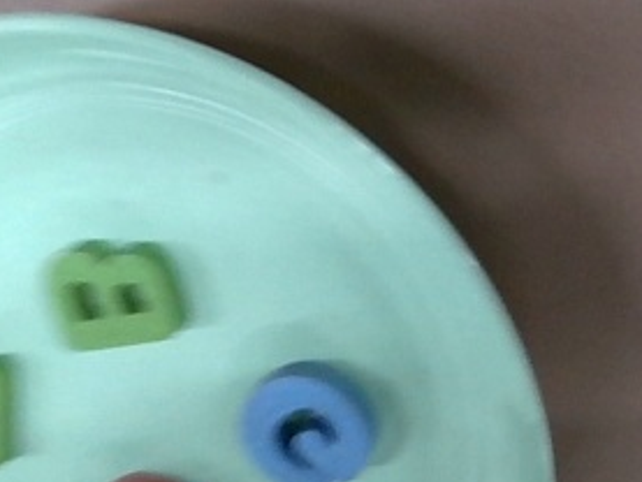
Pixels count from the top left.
depth at the spot at column 575, row 172: 0.181 metres
closer one (the green plate near column 140, row 374, the spot at column 571, row 302): The spot at column 571, row 302
the spot at column 506, row 406 camera range: 0.184 metres
the green plate near column 140, row 374 distance from the spot at column 61, row 68: 0.076 metres
the spot at column 219, row 177 depth estimate: 0.204 metres
